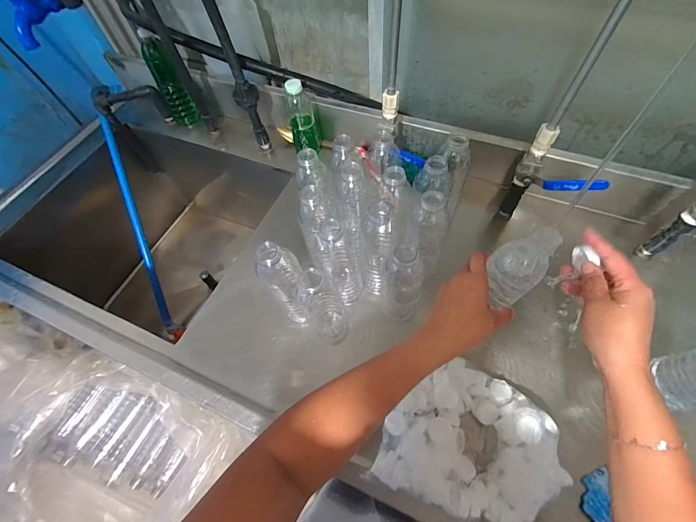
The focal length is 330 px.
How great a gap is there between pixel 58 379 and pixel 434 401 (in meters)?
0.784

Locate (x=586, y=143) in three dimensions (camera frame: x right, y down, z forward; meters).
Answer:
(0.467, -0.230, 0.638)

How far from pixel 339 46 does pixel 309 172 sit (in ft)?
1.348

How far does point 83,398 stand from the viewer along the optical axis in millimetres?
880

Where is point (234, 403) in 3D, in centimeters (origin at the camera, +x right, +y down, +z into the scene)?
(-17.7, 22.3, 53.0)

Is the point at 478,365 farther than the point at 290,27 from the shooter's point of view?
No

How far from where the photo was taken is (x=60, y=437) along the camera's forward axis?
0.866 meters

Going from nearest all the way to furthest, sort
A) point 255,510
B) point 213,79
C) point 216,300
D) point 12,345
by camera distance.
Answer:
point 255,510 → point 216,300 → point 213,79 → point 12,345

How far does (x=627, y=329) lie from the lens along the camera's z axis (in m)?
0.304

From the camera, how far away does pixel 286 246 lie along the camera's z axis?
1.026m

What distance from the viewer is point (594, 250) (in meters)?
0.352

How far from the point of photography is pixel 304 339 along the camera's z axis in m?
0.571

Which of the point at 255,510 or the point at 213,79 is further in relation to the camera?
the point at 213,79

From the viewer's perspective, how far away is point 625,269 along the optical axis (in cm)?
32.4

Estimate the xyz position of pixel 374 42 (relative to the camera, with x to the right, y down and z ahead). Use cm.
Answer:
(5.2, -42.0, 62.9)

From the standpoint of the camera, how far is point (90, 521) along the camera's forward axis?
2.626 ft

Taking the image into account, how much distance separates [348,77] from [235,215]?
2.024 ft

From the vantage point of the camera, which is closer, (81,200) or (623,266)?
(623,266)

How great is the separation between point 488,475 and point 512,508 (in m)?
0.039

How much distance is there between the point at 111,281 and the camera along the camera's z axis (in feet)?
3.827

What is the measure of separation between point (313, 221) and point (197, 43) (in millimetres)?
503

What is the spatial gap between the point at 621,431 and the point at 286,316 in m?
0.454

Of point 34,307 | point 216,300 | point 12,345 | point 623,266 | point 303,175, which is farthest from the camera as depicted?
point 12,345
